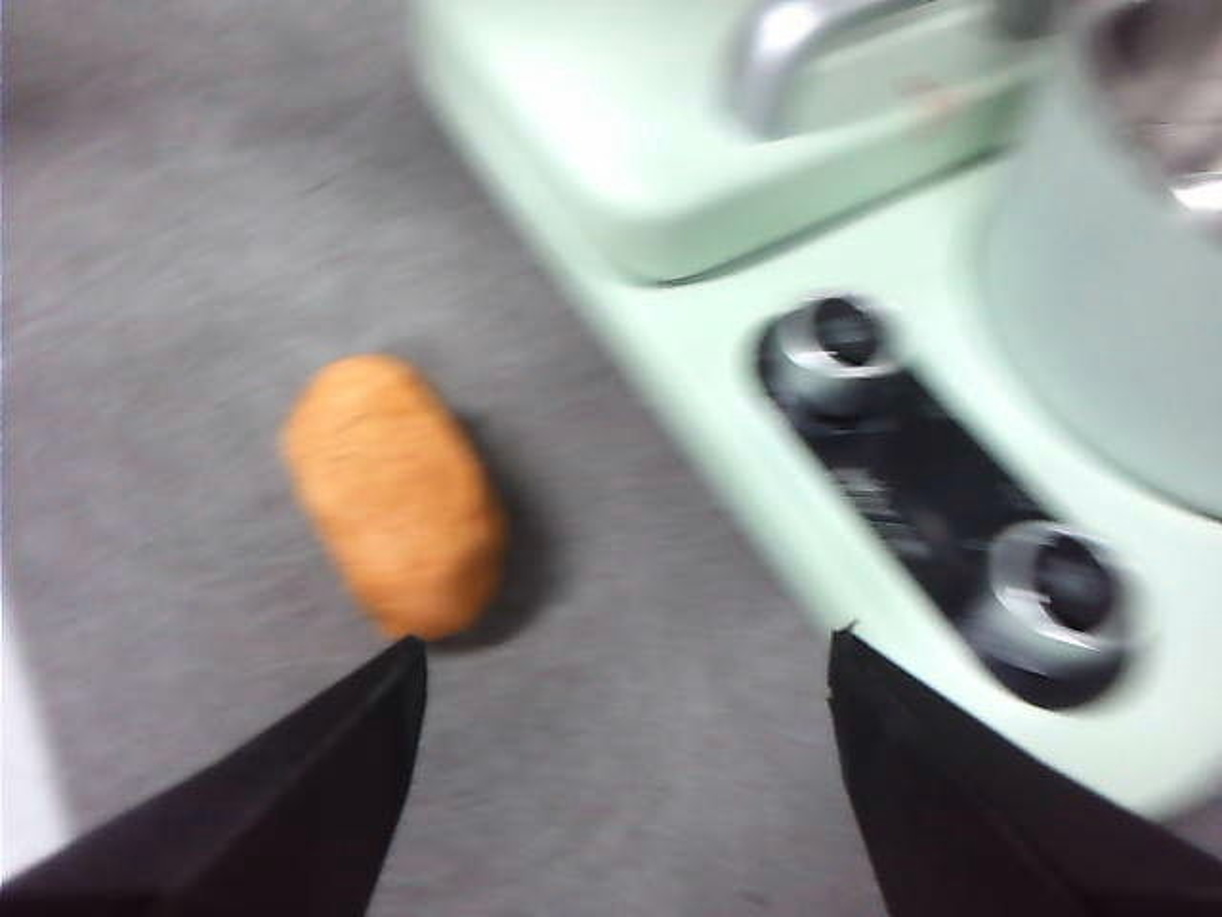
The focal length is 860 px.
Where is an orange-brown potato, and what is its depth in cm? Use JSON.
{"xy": [394, 491], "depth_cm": 24.9}
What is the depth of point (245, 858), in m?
0.075
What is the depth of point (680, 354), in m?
0.265
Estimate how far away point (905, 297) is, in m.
0.283
